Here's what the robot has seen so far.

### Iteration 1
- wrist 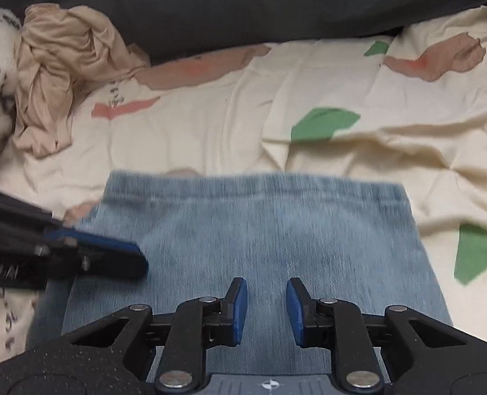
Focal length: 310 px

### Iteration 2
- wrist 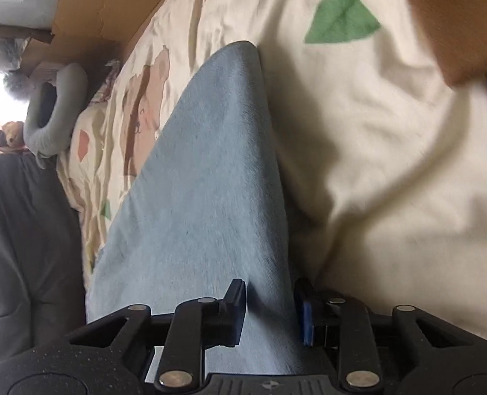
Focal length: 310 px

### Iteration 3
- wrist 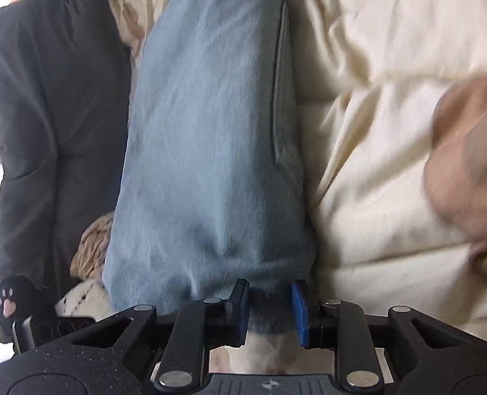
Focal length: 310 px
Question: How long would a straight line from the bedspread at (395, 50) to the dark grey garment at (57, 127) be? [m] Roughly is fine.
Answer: 0.80

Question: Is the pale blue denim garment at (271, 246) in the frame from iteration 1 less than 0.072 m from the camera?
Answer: no

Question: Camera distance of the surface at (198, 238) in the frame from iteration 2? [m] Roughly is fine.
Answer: 0.22

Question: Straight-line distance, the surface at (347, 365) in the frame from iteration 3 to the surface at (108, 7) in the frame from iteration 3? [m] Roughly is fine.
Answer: 0.85

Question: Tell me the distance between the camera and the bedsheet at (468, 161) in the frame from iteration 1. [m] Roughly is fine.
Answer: 0.24

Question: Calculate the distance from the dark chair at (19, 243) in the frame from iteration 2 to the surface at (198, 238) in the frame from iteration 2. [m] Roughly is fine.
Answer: 0.88

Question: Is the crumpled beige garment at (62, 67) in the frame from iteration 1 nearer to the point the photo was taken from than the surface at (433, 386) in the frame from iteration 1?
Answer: no

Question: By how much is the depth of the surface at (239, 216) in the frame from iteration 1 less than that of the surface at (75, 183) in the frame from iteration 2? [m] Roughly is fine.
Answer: 0.61

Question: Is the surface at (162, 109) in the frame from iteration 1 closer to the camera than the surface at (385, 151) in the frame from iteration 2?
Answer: no

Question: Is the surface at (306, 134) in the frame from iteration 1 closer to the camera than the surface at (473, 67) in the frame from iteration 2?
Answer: no

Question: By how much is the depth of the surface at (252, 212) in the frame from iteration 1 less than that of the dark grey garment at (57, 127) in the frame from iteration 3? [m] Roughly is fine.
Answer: 0.51

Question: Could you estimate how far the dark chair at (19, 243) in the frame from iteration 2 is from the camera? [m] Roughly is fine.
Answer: 0.79

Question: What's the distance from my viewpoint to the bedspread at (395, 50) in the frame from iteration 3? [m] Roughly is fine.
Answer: 0.13

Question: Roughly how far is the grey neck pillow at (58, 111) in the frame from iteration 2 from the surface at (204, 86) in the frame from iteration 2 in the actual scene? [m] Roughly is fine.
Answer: 0.70

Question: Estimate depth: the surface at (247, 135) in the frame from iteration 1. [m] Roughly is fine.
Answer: 0.31

